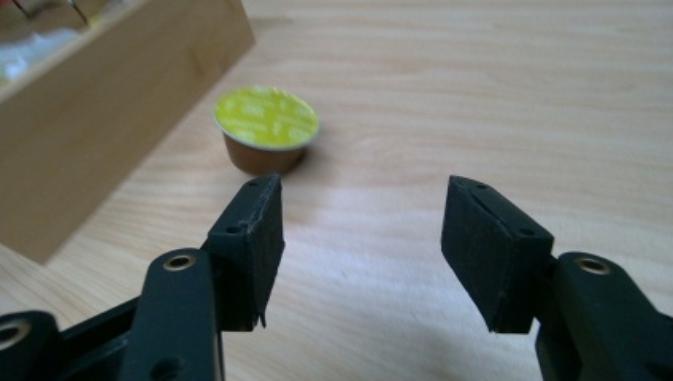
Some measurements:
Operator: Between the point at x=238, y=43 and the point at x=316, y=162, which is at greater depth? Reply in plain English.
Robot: The point at x=238, y=43.
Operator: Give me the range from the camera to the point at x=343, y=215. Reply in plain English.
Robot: It's about 17.1 centimetres away.
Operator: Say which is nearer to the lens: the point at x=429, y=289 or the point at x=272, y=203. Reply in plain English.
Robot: The point at x=272, y=203 sits closer.
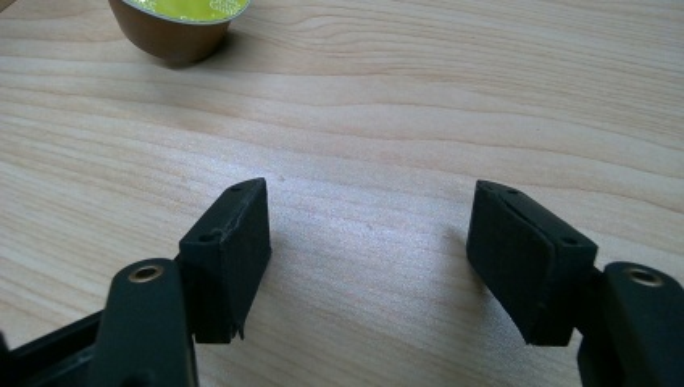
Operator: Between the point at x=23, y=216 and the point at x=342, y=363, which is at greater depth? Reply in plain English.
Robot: The point at x=23, y=216.
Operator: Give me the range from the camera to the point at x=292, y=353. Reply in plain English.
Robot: It's about 9.2 centimetres away.
